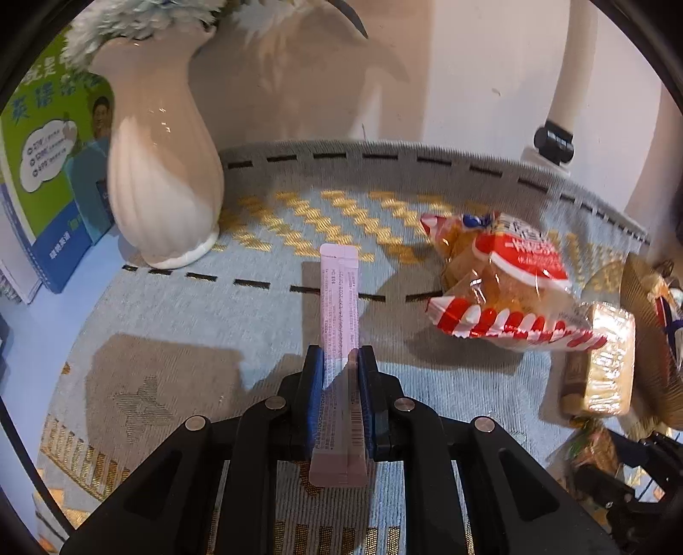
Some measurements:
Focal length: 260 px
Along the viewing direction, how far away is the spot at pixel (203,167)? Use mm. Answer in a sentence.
The camera's distance to the spot at pixel (203,167) comes out to 143 mm.
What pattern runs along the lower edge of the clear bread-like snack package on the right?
Red and white stripes
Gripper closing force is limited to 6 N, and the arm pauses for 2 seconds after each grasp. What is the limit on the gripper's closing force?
6 N
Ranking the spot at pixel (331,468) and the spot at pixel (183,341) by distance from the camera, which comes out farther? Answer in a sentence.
Looking at the spot at pixel (331,468) and the spot at pixel (183,341), the one further back is the spot at pixel (183,341).
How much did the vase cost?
Can't tell from the photo
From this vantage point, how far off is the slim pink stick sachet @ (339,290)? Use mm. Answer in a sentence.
In this image, the depth of the slim pink stick sachet @ (339,290) is roughly 143 mm.
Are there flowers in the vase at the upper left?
Yes, pale flowers
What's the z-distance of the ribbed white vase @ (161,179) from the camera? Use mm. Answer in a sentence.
In camera coordinates, the ribbed white vase @ (161,179) has a depth of 119 mm.
